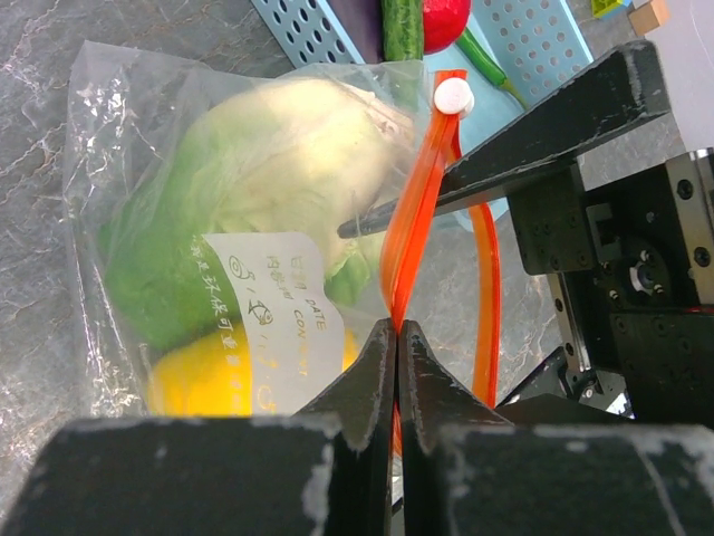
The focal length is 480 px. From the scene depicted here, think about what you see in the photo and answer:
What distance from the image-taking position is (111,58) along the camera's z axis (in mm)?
310

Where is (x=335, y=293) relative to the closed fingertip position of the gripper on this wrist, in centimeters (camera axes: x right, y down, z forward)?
(-2.1, -0.9, 4.4)

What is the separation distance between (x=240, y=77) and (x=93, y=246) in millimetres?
147

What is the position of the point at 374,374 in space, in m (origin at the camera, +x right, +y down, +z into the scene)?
(0.004, 0.022, 0.100)

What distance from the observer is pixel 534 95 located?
1.475 feet

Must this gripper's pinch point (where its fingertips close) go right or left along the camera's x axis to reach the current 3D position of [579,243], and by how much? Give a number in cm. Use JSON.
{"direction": "right", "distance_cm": 6.8}

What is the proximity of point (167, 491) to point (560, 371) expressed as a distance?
0.481 metres

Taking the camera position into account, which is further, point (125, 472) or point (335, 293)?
point (335, 293)

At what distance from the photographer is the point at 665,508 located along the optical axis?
0.092 ft

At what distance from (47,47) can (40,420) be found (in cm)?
21.2

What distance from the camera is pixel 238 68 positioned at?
0.343 meters

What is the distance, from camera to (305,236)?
19.7cm

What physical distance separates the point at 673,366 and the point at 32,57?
35.5 cm

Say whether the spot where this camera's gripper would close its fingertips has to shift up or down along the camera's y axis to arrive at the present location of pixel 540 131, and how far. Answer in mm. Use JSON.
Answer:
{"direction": "up", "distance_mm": 61}

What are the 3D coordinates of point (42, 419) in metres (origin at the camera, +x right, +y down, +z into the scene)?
(-0.172, 0.084, 0.282)

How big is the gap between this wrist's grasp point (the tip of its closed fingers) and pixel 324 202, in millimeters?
72

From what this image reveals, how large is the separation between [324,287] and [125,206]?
0.563 ft

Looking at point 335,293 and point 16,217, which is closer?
point 335,293

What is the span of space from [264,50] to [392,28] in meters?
0.097

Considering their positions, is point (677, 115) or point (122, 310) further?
point (677, 115)

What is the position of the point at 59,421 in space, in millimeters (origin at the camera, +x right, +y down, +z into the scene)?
(-166, 86, 286)

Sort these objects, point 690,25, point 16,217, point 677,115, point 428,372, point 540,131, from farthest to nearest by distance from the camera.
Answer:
1. point 677,115
2. point 690,25
3. point 16,217
4. point 540,131
5. point 428,372

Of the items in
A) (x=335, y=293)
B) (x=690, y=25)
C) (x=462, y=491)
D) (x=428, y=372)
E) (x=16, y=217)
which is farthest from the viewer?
(x=690, y=25)

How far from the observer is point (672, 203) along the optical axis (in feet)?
0.469

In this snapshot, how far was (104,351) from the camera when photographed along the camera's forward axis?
296 mm

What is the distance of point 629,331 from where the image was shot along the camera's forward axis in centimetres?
15.3

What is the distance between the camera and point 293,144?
0.204 metres
